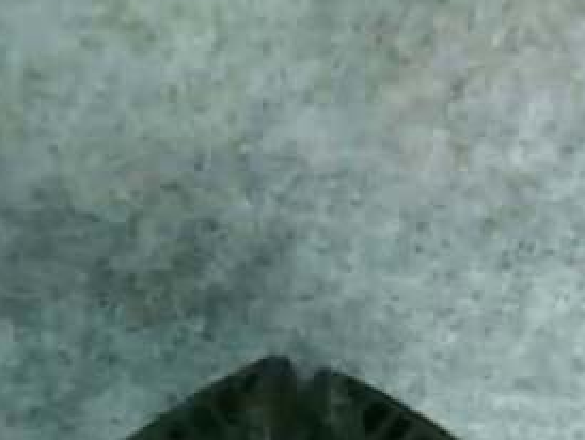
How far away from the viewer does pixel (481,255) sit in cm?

14.9

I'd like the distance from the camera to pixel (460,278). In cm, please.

14.9

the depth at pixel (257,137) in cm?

14.9

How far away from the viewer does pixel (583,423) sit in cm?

14.9

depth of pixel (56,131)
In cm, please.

15.0

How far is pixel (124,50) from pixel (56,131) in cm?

1.6

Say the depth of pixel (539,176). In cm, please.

14.8

